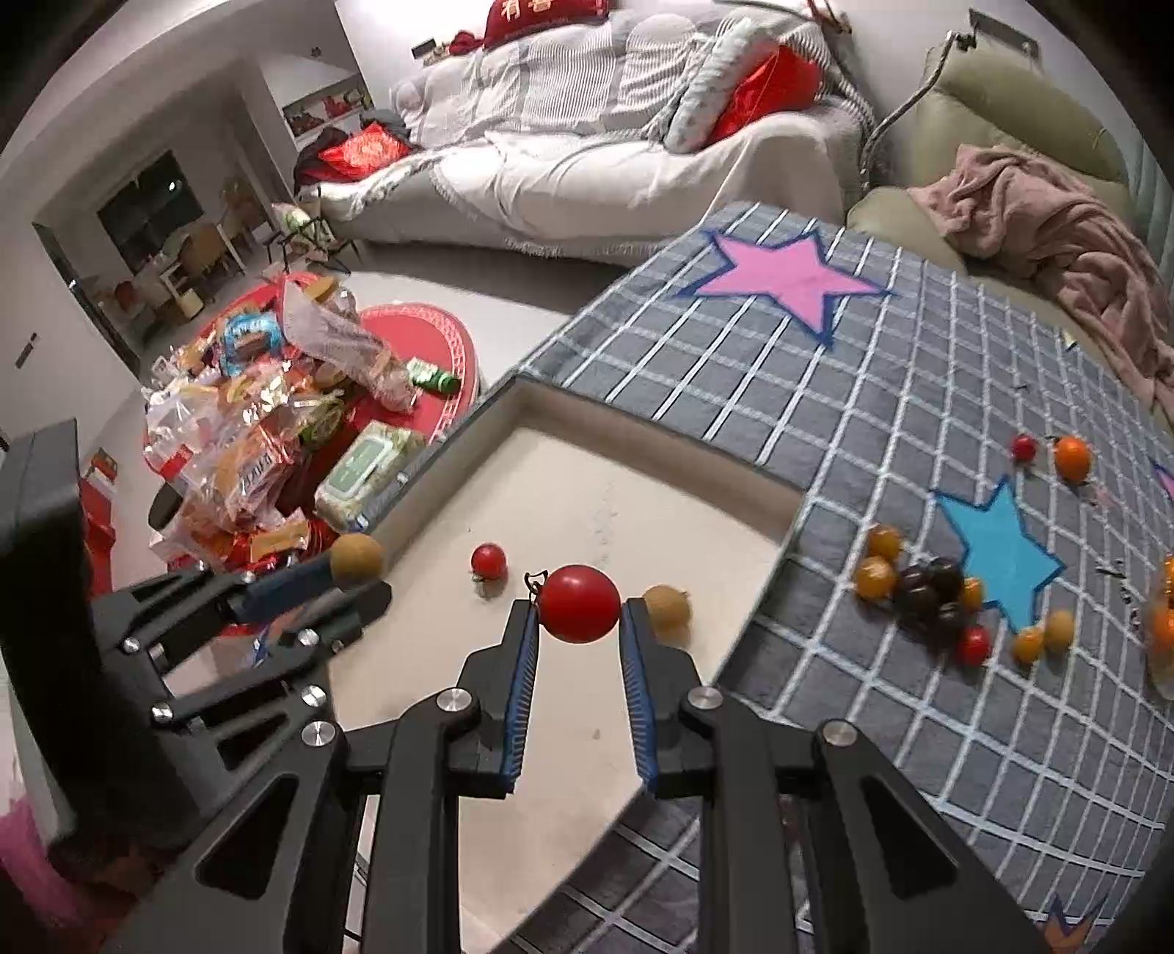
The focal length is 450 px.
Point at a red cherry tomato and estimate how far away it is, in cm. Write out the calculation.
Location: (577, 597)
Opposite edges: (537, 603), (620, 603)
Size in pixels = 620 - 537 = 83 px
Physical size ≈ 2.2 cm
Distance = focal length * physical size / size in pixels = 450 * 2.2 / 83 = 11.9 cm
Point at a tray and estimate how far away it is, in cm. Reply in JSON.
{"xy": [556, 475], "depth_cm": 28.6}
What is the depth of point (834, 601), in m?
0.209
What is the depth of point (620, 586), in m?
0.238
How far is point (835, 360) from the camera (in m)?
0.299
